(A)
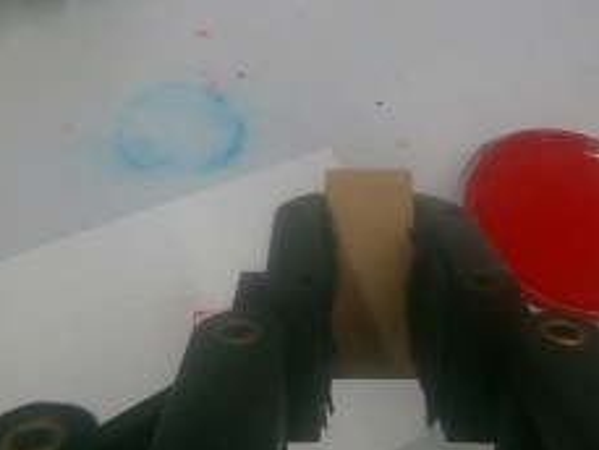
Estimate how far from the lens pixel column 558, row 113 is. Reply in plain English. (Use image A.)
Pixel column 558, row 113 sits about 23.5 cm away.

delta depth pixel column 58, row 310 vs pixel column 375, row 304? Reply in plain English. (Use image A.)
Depth difference is 8.4 cm.

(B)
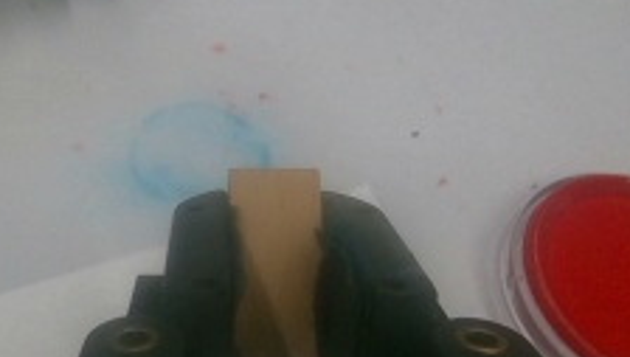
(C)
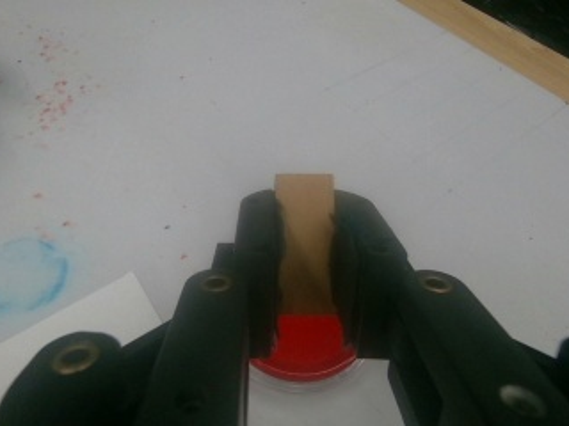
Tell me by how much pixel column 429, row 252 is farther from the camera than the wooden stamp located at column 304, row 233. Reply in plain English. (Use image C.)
Roughly 12.3 cm farther from the camera.

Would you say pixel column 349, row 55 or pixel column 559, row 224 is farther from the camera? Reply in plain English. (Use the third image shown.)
Pixel column 349, row 55 sits farther back.

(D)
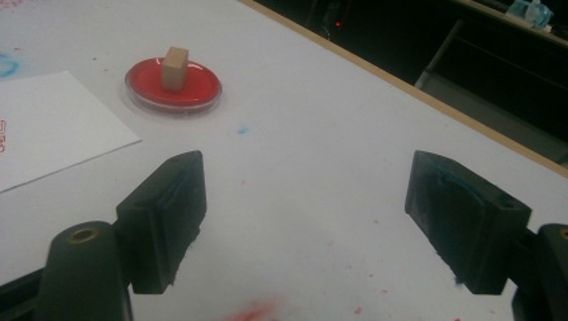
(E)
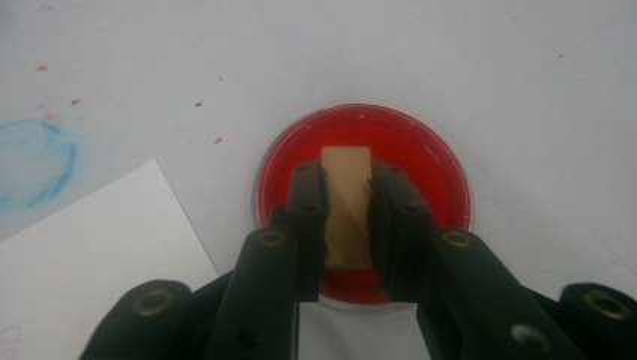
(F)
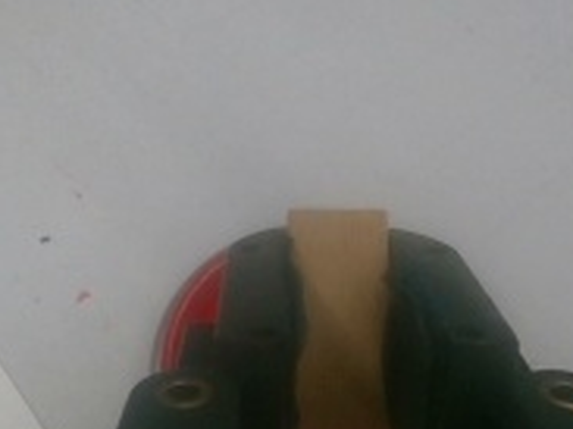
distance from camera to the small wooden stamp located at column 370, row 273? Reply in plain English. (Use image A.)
It's roughly 10.0 cm from the lens.

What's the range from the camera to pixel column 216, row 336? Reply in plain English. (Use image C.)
I'd say 6.0 cm.

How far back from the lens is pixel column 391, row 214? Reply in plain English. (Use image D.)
It's about 22.5 cm away.

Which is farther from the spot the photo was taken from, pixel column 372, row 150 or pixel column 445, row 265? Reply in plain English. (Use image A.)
The more distant is pixel column 372, row 150.

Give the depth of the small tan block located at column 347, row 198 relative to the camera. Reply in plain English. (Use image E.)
Depth: 9.9 cm.

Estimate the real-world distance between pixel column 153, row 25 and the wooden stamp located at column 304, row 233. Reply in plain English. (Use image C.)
Just about 30.9 cm.

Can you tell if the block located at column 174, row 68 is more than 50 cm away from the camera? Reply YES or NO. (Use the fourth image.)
NO.

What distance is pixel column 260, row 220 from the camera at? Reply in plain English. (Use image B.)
It's about 10.3 cm away.

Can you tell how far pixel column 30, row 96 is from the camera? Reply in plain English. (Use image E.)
Around 15.2 cm.

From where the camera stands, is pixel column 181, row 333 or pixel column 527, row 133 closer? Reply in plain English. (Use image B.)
Pixel column 181, row 333.

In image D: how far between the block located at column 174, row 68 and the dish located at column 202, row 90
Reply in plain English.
About 3.3 cm.

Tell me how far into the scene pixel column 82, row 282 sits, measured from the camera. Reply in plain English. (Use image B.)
Roughly 17.7 cm.

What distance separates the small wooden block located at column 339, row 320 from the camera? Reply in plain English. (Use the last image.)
That's 10.0 cm.

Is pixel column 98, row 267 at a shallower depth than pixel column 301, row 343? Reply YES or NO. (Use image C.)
NO.

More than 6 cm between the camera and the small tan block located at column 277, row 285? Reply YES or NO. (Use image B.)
YES.

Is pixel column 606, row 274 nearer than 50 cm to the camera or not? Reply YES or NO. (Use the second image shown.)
YES.

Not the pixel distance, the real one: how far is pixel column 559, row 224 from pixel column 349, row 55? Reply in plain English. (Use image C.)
Close to 19.9 cm.

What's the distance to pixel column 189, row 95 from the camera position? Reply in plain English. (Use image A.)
The depth is 22.9 cm.

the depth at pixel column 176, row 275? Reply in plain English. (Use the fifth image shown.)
Approximately 12.0 cm.

